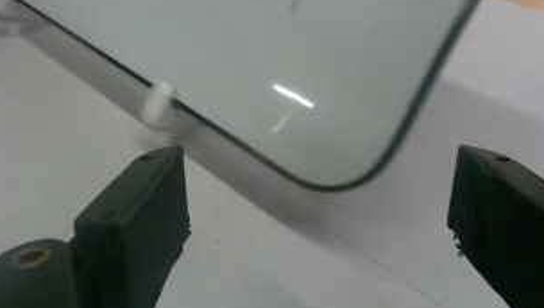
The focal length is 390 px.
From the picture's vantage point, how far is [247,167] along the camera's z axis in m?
0.207

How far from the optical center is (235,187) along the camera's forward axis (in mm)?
199

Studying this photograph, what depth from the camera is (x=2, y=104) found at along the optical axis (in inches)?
9.36

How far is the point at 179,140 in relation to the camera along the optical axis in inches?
8.64

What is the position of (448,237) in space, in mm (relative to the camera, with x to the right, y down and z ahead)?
(83, 39, 181)

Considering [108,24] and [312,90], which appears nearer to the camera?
[312,90]

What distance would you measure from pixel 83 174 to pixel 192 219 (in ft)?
0.214

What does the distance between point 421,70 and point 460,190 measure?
2.42 inches

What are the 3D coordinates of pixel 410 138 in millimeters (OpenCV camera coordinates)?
(81, -9, 224)

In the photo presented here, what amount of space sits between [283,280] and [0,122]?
0.186 m

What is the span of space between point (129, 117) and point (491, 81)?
23.9 cm

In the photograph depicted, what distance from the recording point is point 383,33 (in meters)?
0.148

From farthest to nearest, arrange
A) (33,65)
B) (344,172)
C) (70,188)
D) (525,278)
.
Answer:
(33,65) → (70,188) → (344,172) → (525,278)

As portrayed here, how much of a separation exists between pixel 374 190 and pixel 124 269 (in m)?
0.151

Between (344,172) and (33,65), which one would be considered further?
(33,65)

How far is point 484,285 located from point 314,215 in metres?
0.080

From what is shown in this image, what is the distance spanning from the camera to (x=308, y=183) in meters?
0.165

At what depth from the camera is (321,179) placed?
0.162 metres

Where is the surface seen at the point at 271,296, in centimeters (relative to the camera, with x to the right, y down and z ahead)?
(0.0, 5.9, 16.2)

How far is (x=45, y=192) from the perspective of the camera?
195mm

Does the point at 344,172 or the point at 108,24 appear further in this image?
the point at 108,24

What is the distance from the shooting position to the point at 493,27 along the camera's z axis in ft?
1.014

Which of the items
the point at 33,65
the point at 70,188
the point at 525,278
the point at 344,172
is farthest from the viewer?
the point at 33,65
